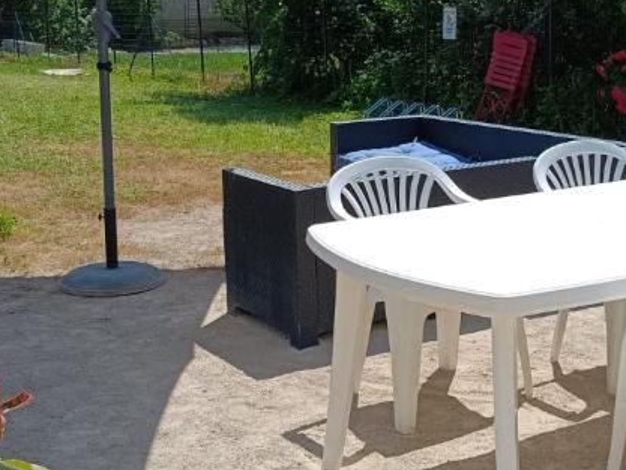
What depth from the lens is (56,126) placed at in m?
11.0

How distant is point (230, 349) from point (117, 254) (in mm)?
1508

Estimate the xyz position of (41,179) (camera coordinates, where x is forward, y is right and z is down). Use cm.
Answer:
(838, -195, -41)

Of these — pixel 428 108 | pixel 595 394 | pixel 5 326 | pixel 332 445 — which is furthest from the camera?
pixel 428 108

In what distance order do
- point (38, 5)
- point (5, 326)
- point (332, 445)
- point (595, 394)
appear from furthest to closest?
point (38, 5) > point (5, 326) > point (595, 394) > point (332, 445)

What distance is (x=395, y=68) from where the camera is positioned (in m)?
11.7

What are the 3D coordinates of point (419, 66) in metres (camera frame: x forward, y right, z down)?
(11.31, 1.07, -1.68)

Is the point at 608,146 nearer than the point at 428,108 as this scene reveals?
Yes

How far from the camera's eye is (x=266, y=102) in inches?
518

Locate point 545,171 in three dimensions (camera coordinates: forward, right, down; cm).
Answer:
(446, 92, -25)

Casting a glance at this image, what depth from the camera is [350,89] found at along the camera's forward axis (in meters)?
12.5

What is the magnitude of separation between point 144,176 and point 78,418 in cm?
470

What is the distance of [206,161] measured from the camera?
9162mm

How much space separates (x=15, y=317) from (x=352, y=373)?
230 cm

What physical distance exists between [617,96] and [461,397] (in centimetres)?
506

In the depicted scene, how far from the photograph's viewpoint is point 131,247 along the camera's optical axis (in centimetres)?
642

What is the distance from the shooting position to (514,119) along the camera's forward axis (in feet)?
32.3

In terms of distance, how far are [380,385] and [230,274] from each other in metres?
1.12

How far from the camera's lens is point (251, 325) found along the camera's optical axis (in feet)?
16.4

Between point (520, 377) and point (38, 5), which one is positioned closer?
point (520, 377)

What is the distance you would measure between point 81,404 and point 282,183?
121 cm

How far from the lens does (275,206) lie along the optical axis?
4684 millimetres

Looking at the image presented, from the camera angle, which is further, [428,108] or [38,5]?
[38,5]
